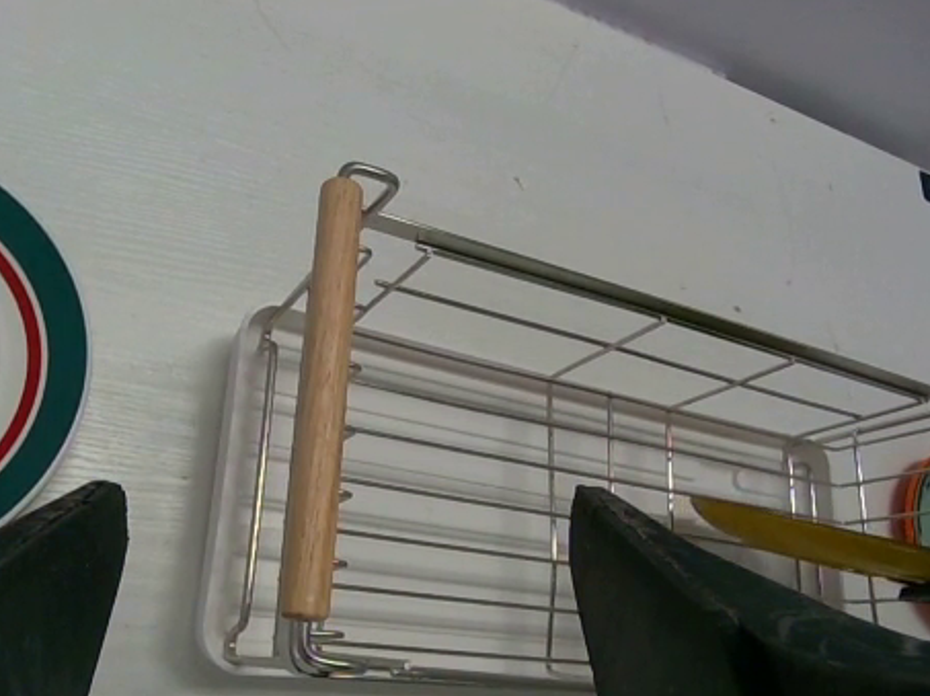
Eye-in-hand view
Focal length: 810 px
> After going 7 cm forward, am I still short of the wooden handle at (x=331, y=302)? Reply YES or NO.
YES.
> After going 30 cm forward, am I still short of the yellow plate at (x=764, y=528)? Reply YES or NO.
NO.
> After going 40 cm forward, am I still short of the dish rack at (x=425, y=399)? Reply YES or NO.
NO.
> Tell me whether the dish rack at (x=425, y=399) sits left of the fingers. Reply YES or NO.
NO.
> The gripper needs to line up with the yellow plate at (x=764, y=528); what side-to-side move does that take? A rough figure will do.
20 cm right.
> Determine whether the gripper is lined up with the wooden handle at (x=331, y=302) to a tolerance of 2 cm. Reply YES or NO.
NO.
